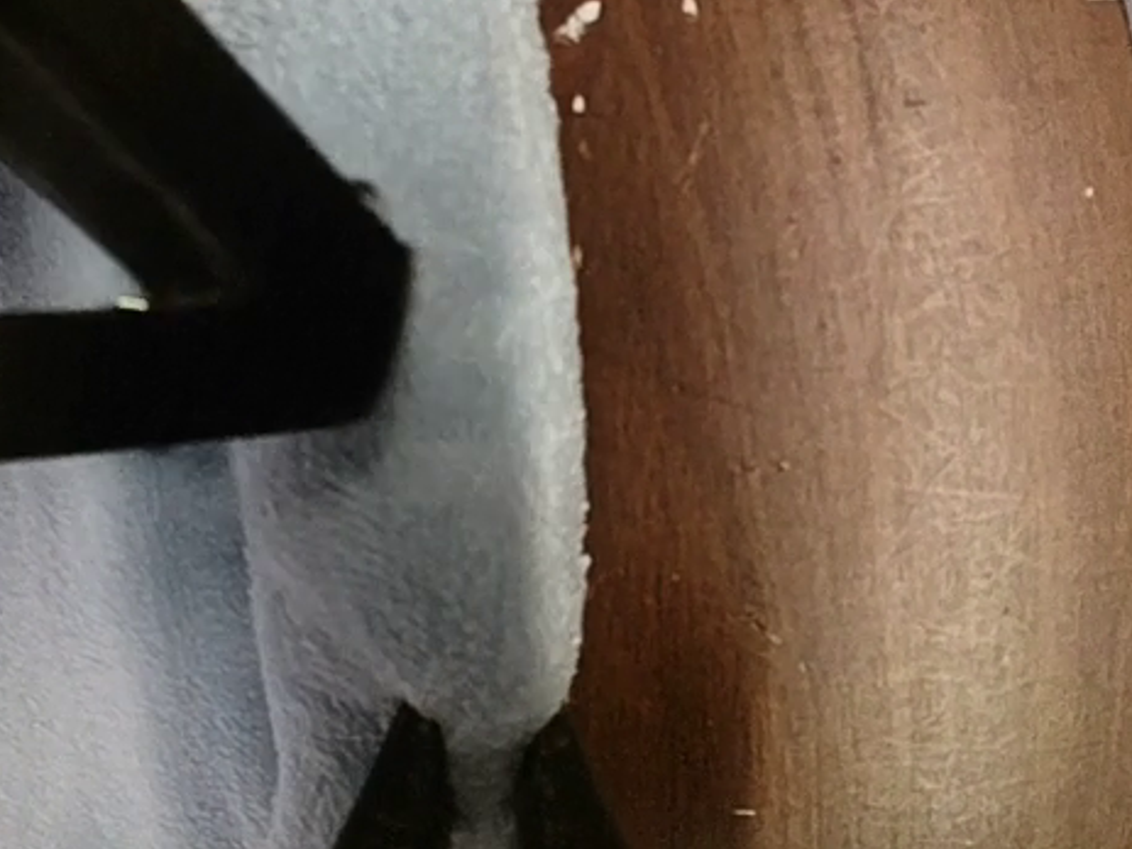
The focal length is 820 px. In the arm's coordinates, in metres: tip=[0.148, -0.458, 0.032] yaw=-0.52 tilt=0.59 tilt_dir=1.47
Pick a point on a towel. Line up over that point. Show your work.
Towel: at (140, 664)
Going straight down, the gripper lands at: (481, 738)
Offset right in the image ≈ -0.063 m
Offset up in the image ≈ -0.004 m
Image right, in the arm's axes = (cos(yaw), sin(yaw)) = (cos(-0.52), sin(-0.52)) = (0.868, -0.497)
Image up, in the arm's axes = (-sin(yaw), cos(yaw)) = (0.497, 0.868)
Move = offset right * image right + offset up * image up = -0.063 * (0.868, -0.497) + (-0.004) * (0.497, 0.868) = (-0.057, 0.028) m
New position = tip + move = (0.148, -0.458) + (-0.057, 0.028) = (0.091, -0.430) m
Distance to move = sqrt((-0.057)^2 + 0.028^2) = 0.064 m
Lined up before the move (within 0.02 m)? 0.064 >= 0.02, so no
